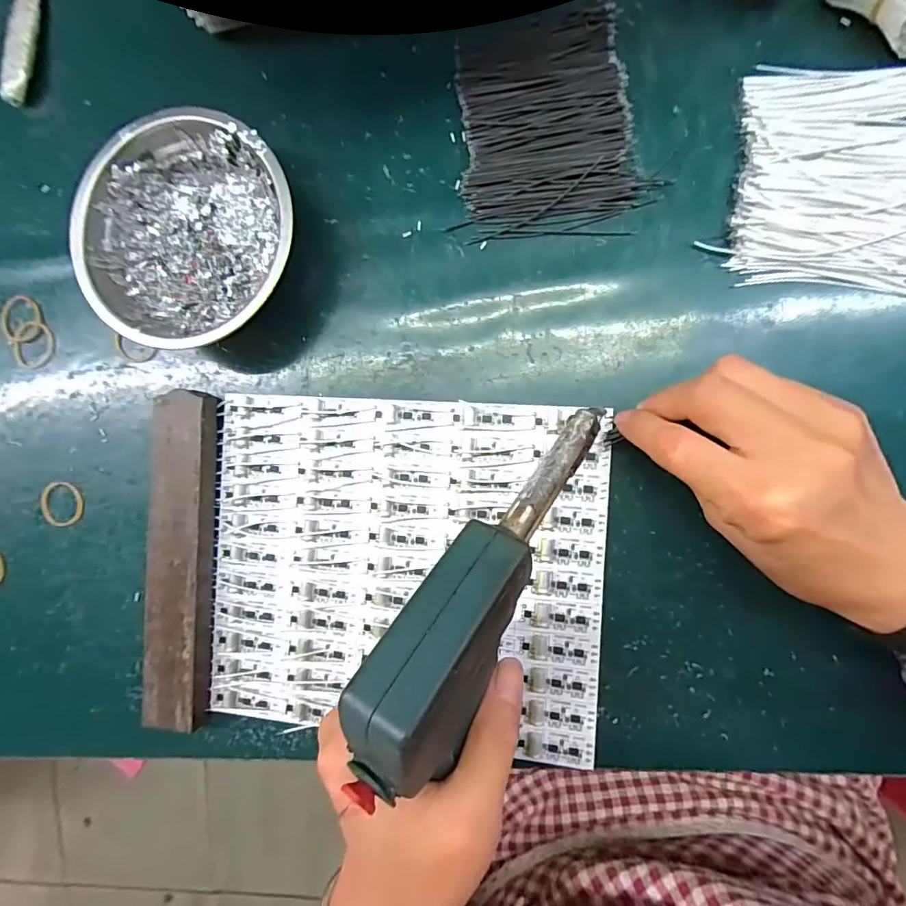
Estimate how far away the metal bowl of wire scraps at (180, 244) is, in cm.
27.3
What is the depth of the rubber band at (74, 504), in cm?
31.1
